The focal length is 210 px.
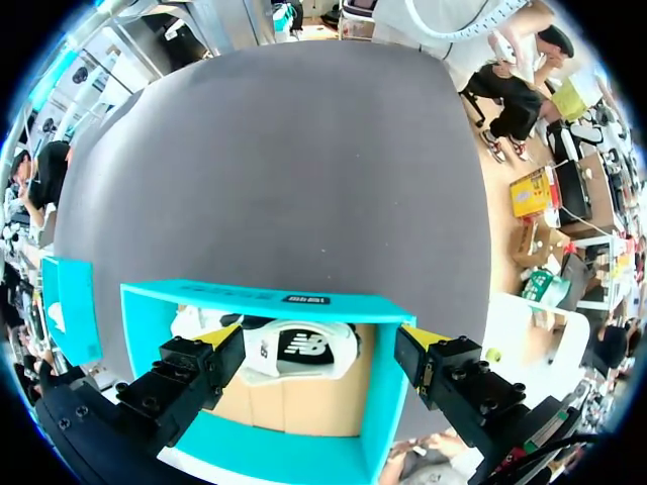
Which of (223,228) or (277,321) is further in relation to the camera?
(223,228)

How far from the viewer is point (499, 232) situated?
41.16 inches

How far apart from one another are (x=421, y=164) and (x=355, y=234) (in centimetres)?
18.3

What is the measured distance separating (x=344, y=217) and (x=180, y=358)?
0.985 feet

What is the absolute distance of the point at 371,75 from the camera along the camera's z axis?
35.9 centimetres

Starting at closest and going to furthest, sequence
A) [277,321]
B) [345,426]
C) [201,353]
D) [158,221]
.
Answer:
[201,353]
[277,321]
[345,426]
[158,221]

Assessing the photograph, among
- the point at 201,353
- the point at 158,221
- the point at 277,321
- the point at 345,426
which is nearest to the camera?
the point at 201,353

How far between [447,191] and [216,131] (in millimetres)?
467

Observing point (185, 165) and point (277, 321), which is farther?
point (185, 165)

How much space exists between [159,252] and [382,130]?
1.626 feet

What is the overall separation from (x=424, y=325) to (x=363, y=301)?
0.143 metres

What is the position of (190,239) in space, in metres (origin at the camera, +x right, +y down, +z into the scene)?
(-0.240, -0.014, 0.340)

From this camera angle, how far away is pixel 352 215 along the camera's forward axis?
1.093ft

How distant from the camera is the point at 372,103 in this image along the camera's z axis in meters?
0.351

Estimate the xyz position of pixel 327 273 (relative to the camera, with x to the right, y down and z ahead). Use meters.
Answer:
(0.008, 0.040, 0.327)

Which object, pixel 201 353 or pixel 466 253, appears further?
pixel 466 253

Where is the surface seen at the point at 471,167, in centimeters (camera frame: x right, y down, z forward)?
(30.5, -16.3, 33.4)

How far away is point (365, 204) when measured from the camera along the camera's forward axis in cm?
33.4

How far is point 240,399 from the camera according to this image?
0.306m

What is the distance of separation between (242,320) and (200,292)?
6.5 cm

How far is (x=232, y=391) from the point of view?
1.010 ft

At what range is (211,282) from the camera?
0.332 meters

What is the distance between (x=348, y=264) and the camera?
32.7 centimetres
